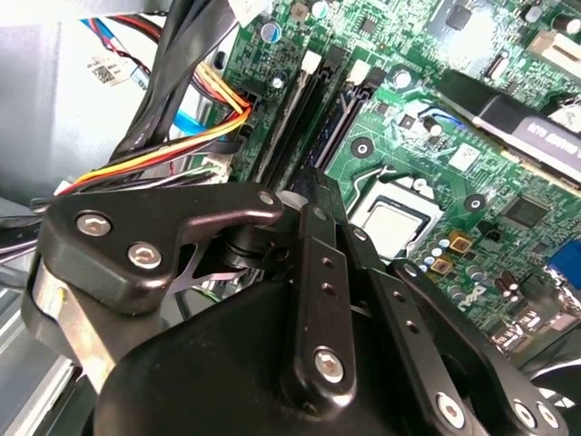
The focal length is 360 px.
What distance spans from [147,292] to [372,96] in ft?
0.48

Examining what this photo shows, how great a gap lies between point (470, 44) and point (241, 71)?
107mm

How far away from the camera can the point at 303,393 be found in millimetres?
61

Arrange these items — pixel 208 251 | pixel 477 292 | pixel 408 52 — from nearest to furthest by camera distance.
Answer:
pixel 208 251
pixel 408 52
pixel 477 292

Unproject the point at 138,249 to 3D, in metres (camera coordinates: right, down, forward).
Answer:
(-0.031, 0.007, 0.075)

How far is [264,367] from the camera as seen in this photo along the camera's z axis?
6.7 cm

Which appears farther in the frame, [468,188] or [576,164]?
[468,188]

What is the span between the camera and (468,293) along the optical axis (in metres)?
0.24

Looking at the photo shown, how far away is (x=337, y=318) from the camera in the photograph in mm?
78

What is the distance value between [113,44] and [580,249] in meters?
0.26

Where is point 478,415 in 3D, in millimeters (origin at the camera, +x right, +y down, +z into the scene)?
(45, 47, 84)

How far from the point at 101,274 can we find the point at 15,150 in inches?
8.32

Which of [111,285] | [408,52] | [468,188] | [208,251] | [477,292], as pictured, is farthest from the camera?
[477,292]

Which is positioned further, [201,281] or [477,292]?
[477,292]

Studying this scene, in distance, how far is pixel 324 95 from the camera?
173mm

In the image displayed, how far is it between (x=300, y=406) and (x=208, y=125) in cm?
15.8

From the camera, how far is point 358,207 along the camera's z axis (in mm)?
207

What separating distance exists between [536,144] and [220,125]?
115 millimetres

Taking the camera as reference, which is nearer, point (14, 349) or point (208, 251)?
point (208, 251)

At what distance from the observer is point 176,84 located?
115mm

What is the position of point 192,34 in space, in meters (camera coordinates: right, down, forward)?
(-0.029, -0.054, 0.108)

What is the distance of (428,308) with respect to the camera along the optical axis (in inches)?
4.31

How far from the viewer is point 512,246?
0.22 metres
